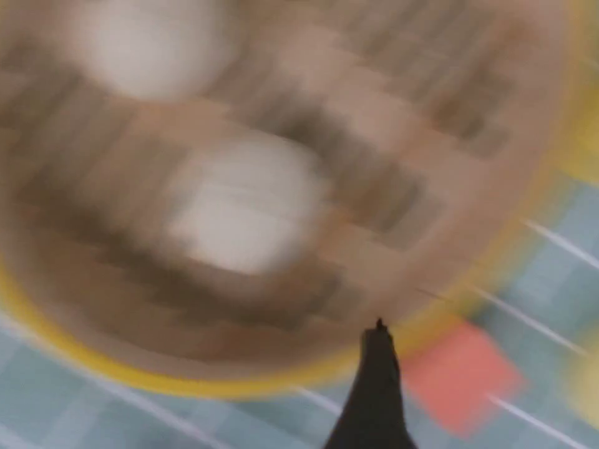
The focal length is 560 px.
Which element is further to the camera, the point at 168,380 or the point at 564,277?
the point at 564,277

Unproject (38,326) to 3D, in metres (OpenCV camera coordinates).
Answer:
(-0.090, 0.035, 0.197)

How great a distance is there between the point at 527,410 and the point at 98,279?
0.20 metres

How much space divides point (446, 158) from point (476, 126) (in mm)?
18

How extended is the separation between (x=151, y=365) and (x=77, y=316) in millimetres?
34

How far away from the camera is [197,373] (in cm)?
20.1

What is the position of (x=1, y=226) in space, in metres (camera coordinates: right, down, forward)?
(-0.110, 0.001, 0.210)

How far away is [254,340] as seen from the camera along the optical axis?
22.1cm

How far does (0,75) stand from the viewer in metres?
0.21

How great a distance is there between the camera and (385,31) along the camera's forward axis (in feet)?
0.78

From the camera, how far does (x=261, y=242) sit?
0.20 m

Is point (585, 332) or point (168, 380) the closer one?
point (168, 380)

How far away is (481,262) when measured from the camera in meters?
0.20

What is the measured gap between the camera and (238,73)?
0.24 metres

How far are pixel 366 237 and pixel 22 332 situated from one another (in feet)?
0.54

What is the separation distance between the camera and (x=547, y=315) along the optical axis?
0.26m

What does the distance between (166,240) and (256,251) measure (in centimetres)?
4.8

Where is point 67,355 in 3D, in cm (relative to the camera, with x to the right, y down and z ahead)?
(-8.1, 4.6, 19.9)

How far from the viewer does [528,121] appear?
21.0 cm

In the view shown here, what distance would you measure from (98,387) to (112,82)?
14.0 centimetres
